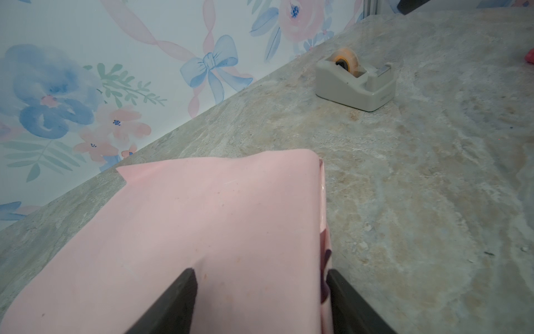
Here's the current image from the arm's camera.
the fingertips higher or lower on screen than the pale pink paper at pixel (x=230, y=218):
lower
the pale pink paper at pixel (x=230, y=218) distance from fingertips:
3.9 cm
